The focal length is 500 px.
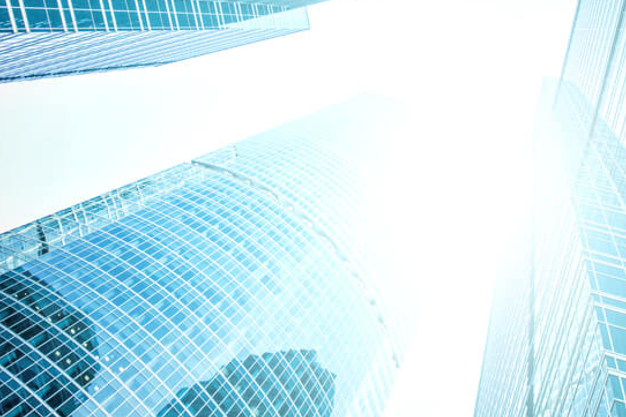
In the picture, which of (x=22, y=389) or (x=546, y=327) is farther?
(x=22, y=389)

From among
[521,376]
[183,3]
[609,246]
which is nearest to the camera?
[609,246]

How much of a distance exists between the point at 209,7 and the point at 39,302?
47.7 metres

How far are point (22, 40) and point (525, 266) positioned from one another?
2715 inches

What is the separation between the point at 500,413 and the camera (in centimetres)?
6093

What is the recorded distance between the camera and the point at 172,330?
6570 cm

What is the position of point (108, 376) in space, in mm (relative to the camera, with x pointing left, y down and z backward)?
(20595, 17066, -57582)

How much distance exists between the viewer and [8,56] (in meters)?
69.6

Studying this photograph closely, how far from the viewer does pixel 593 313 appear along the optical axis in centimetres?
2476

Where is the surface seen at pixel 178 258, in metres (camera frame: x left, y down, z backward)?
(18.64, 6.74, -76.49)

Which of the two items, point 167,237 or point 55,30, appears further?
point 167,237

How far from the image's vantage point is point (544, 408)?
34.0 meters

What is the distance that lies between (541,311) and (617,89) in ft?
70.3

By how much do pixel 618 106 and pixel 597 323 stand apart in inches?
926

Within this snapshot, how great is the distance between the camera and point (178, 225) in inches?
3301

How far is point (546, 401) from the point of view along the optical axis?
33.7 metres

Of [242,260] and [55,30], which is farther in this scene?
[242,260]

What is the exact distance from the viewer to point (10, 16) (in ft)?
170

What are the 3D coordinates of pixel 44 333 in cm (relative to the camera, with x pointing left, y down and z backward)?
(2768, 1270, -5892)

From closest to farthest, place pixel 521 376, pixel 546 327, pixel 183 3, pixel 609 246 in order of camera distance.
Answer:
1. pixel 609 246
2. pixel 546 327
3. pixel 521 376
4. pixel 183 3

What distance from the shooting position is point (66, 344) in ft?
192

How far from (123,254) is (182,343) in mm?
17357

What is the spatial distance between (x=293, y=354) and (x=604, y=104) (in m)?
55.2
